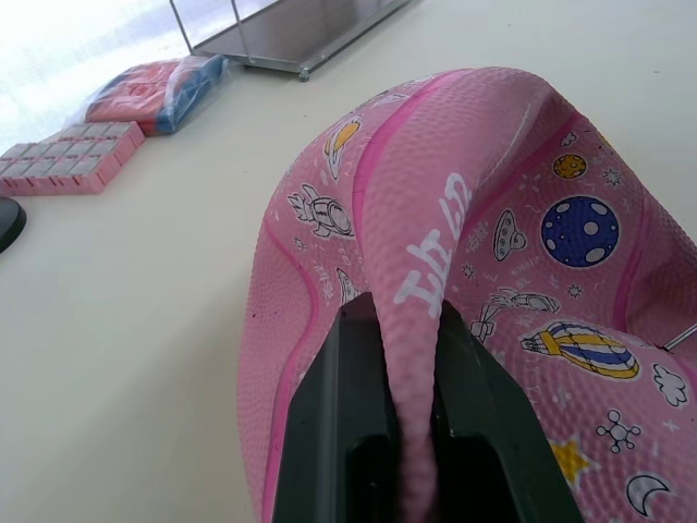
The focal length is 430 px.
<question>Compared with the spot at pixel column 85, row 165, is the spot at pixel column 286, row 250 farther from the camera?</question>
<answer>No.</answer>
<question>distance from camera to the spot at pixel column 261, row 329? Use a full sentence.</question>
<answer>The range from the camera to the spot at pixel column 261, row 329 is 14.3 cm.</answer>
<question>What's the as-the-crow-flies distance from the spot at pixel column 204, row 70 to the spot at pixel column 286, row 250? Use a full sentence.</question>
<answer>The straight-line distance between the spot at pixel column 204, row 70 and the spot at pixel column 286, row 250 is 43.8 cm.</answer>
<question>Between the spot at pixel column 478, row 133 and the spot at pixel column 574, row 312, which is at greater depth? Use a full sentence.</question>
<answer>As for the spot at pixel column 478, row 133 and the spot at pixel column 574, row 312, the farther away is the spot at pixel column 574, row 312.</answer>
